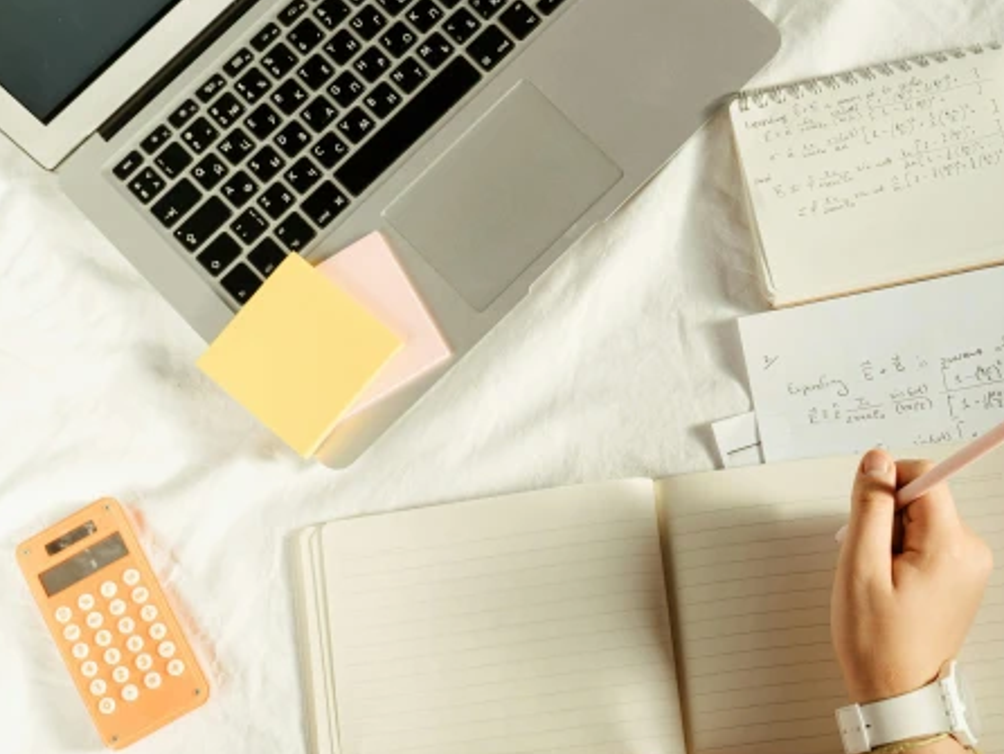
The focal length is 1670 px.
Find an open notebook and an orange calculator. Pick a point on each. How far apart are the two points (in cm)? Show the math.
Open notebook: at (626, 683), depth ≈ 82.9 cm
Orange calculator: at (113, 624), depth ≈ 85.5 cm
Offset across the image ≈ 26.6 cm
Depth offset = 85.5 - 82.9 = 2.6 cm
Total distance = √(offset across the image² + depth offset²) = √(26.6² + 2.6²) = 26.7 cm
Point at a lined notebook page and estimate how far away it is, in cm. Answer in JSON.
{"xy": [480, 716], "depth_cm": 83.3}
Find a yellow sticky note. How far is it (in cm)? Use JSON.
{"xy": [300, 354], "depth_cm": 84.1}
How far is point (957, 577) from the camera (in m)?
0.786
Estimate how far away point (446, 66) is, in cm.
86.4
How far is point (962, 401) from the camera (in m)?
0.859
